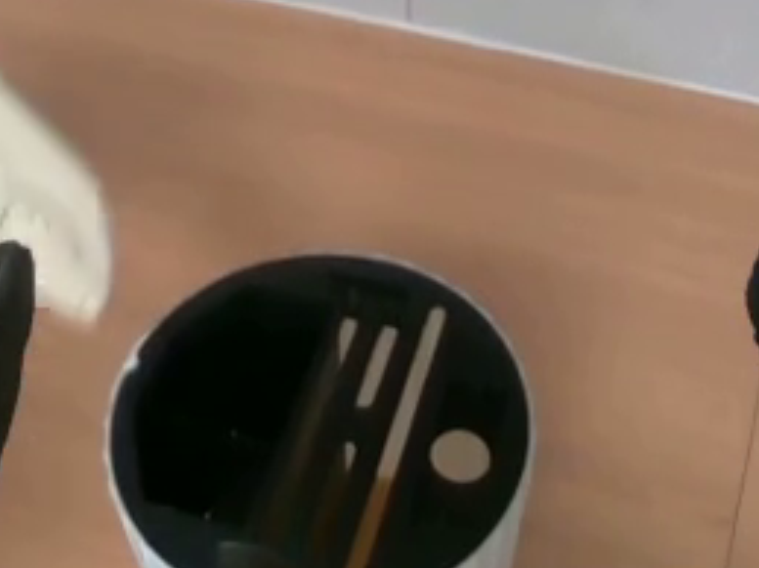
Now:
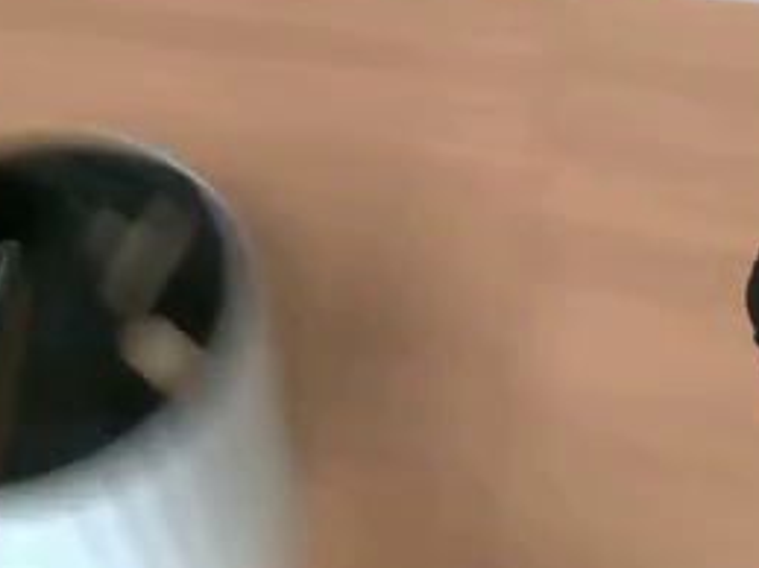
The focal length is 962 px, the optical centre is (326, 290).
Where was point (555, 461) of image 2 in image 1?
out of view
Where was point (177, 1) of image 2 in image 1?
[401, 98]
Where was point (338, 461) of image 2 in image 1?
out of view
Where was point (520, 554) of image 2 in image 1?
out of view
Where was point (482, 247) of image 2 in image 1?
[705, 390]
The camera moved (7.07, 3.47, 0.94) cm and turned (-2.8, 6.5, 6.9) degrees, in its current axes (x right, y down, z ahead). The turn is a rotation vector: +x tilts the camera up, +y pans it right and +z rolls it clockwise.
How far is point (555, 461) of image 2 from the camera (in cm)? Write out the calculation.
Match in image 1: out of view, so can't triangulate
Depth by eye: about 51.1 cm
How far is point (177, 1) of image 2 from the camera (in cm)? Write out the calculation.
Match in image 1: (401, 98)
Lens distortion: small
With the camera's turn undone = (401, 98) rotated by (2.8, -6.5, -6.9) degrees = (265, 48)
Shift in x = 265 - 177 = 88 px
Pixels from centre = 265 - 326 = -61 px
Depth = (focal length * move right - pixels from centre * move ahead) / shift = (962 * 7.07 - (-61) * 0.94) / 88 = (6801.34 - (-57.34)) / 88 = 6858.68 / 88 = 77.9 cm
